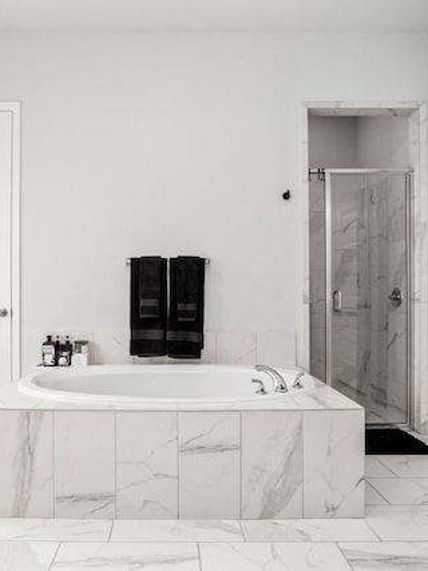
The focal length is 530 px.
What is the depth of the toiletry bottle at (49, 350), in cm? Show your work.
Edges: (48, 334), (48, 366)
Actual size ≈ 19.6 cm
Apparent size = 366 - 334 = 32 px
Distance = focal length · actual size / apparent size = 530 · 19.6 / 32 = 324.6 cm
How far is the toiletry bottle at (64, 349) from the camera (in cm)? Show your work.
Edges: (64, 336), (64, 366)
Actual size ≈ 18.6 cm
Apparent size = 366 - 336 = 30 px
Distance = focal length · actual size / apparent size = 530 · 18.6 / 30 = 328.6 cm
